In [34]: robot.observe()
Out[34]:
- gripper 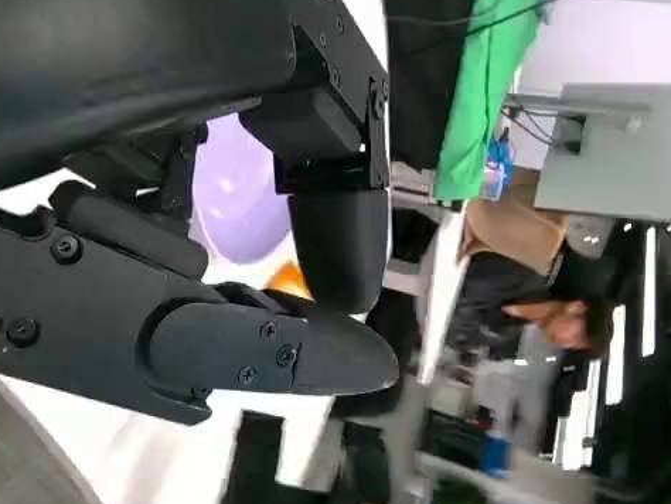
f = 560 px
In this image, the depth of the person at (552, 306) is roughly 2.03 m.
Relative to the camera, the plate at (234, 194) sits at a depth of 0.40 m.
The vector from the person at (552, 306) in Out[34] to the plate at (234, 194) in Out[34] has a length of 1.85 m.
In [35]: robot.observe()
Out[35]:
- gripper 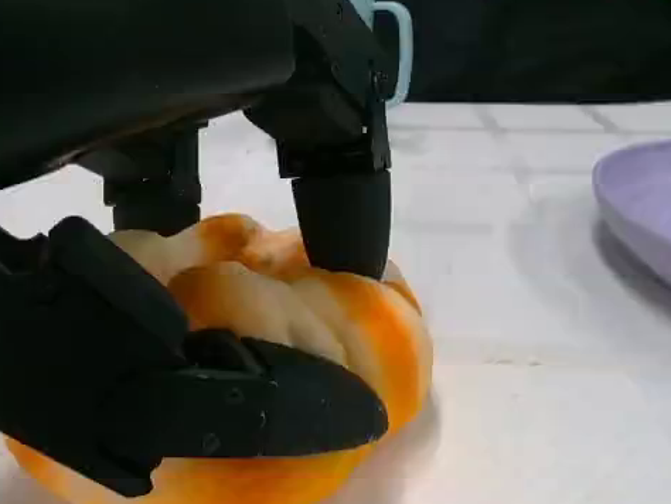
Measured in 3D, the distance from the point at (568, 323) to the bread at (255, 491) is 0.14 m.
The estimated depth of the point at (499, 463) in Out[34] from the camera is 4.92 m.
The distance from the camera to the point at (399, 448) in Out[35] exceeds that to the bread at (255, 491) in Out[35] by 0.04 m.
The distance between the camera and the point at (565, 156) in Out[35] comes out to 0.37 m.
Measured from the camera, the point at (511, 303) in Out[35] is 0.22 m away.
